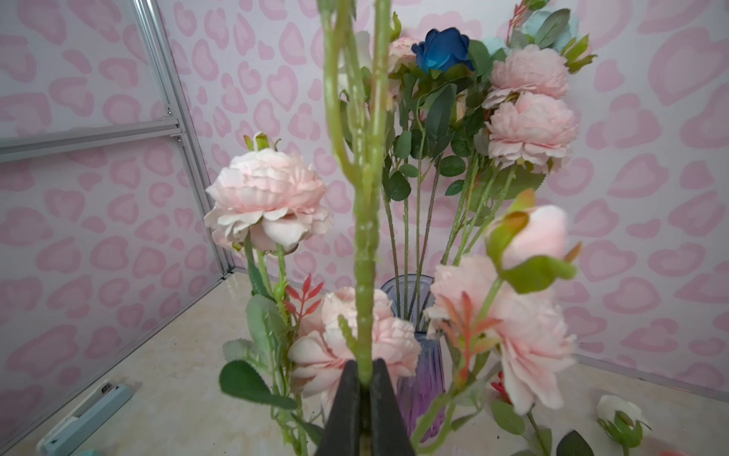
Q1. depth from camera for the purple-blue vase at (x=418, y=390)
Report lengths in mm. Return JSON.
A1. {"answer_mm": 345}

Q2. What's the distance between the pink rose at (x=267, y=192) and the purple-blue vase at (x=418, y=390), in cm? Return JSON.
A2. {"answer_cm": 33.0}

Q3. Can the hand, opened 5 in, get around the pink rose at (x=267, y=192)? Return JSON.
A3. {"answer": true}

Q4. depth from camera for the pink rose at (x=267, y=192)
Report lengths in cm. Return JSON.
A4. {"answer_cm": 13.6}

